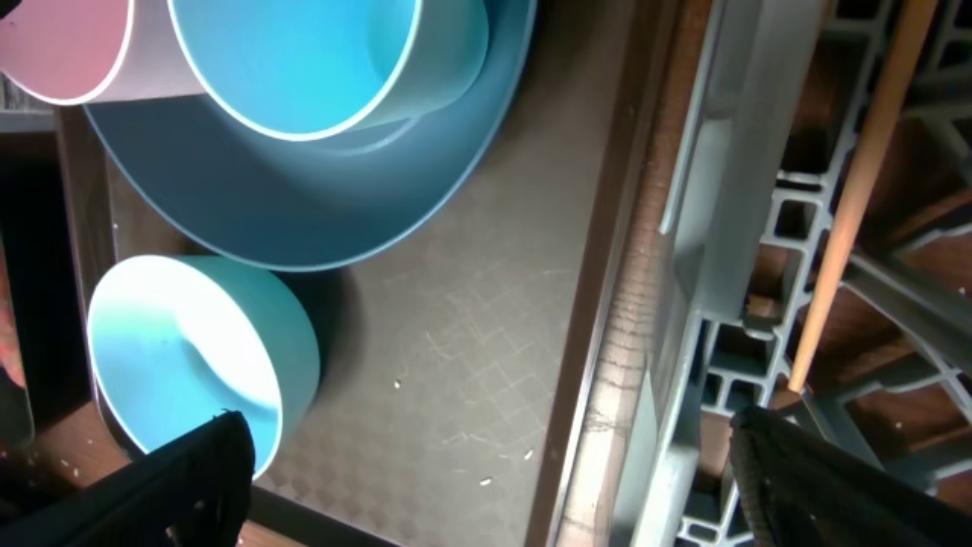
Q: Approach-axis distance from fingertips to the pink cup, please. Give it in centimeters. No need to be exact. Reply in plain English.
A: Along the tool axis, the pink cup sits beyond the tool tip by 11 cm.
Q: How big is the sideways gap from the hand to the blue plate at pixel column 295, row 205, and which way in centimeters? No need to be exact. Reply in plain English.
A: With respect to the gripper tips, the lateral displacement of the blue plate is 8 cm to the left.
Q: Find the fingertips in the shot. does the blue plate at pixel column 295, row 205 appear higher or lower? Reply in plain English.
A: The blue plate at pixel column 295, row 205 is higher in the shot.
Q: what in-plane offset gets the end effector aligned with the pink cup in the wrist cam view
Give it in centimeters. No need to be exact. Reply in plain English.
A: You point straight at the pink cup after moving 13 cm to the left and 7 cm up.
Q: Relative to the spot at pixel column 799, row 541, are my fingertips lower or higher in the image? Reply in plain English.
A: In the image, the fingertips appear higher than the spot at pixel column 799, row 541.
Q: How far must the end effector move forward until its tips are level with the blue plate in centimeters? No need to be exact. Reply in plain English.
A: The axial distance from the jaws to the blue plate is 14 cm.
